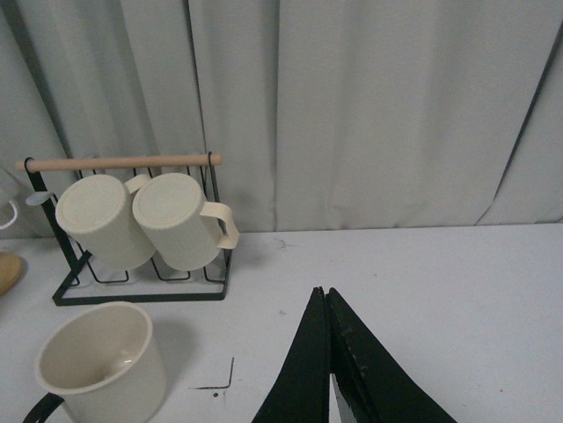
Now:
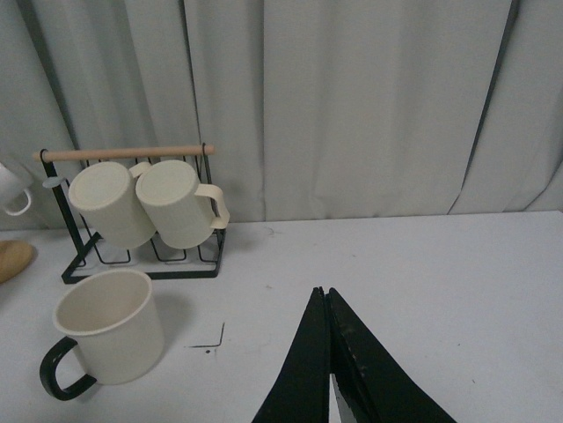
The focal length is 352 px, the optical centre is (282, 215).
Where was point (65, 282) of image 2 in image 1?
[56, 304]
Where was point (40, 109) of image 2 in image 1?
[23, 111]
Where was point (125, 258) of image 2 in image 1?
[122, 277]
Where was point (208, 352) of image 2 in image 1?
[215, 395]
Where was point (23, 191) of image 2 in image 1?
[8, 203]
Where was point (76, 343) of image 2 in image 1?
[62, 400]
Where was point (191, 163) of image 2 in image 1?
[195, 175]
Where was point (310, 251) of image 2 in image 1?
[327, 268]
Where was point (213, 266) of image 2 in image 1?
[220, 287]
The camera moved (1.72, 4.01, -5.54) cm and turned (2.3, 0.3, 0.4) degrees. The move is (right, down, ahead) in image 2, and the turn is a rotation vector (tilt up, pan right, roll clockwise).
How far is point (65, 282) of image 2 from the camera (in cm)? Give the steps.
Match in image 1: (56, 304)
Lens distortion: small
Corrected for the turn = (56, 304) rotated by (-2.3, -0.3, -0.4) degrees = (52, 321)
Shift in y = 321 - 282 = 39 px
Pixels from centre = 321 - 215 = 106 px
Depth = (focal length · move down - pixels from centre · move ahead) / shift = (352 · 4.01 - 106 · (-5.54)) / 39 = (1411.52 - (-587.24)) / 39 = 1998.76 / 39 = 51.3 cm
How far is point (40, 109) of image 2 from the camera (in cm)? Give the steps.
Match in image 1: (23, 111)
Lens distortion: small
Corrected for the turn = (23, 111) rotated by (-2.3, -0.3, -0.4) degrees = (22, 128)
Shift in y = 128 - 109 = 19 px
Pixels from centre = 128 - 215 = -87 px
Depth = (focal length · move down - pixels from centre · move ahead) / shift = (352 · 4.01 - (-87) · (-5.54)) / 19 = (1411.52 - 481.98) / 19 = 929.54 / 19 = 48.9 cm
